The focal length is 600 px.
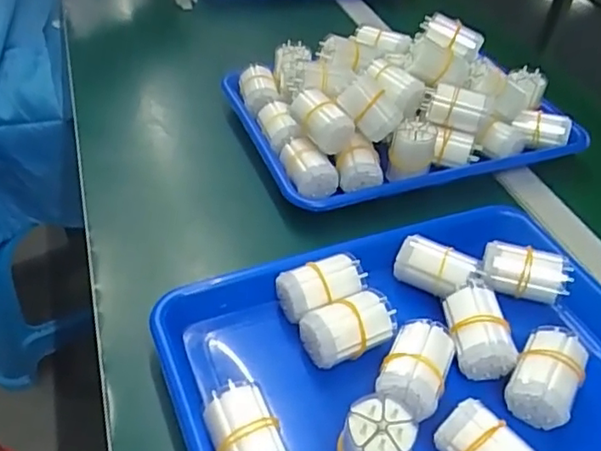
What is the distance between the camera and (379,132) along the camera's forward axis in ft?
1.819

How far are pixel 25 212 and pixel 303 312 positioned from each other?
0.763m

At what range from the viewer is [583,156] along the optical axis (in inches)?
46.03

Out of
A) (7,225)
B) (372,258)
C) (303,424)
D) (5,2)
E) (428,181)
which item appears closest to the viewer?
(303,424)

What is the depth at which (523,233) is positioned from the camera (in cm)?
52.4

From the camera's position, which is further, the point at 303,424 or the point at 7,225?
the point at 7,225

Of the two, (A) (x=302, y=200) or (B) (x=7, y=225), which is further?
(B) (x=7, y=225)

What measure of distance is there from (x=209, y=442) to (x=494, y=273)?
0.257 meters

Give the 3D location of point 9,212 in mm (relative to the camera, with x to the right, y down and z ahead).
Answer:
(-497, -22, 1007)

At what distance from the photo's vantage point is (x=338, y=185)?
0.557m

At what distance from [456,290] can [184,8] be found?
0.666 m

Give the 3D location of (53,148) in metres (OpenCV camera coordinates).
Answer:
(-0.375, -0.118, 0.897)

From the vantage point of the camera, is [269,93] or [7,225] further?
[7,225]

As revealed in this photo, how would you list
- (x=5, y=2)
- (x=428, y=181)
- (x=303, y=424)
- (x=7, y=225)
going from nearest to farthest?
(x=303, y=424) → (x=428, y=181) → (x=5, y=2) → (x=7, y=225)

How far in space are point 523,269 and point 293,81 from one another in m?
0.280

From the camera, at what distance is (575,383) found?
397 millimetres

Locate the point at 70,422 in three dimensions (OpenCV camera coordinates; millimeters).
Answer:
(-475, 408, 1227)

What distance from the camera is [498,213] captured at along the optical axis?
0.528 meters

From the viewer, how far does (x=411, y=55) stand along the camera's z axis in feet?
1.955

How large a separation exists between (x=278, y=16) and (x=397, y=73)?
36.1 cm

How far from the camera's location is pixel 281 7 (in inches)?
35.51

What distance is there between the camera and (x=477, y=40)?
629 mm

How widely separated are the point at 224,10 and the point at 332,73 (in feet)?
1.180
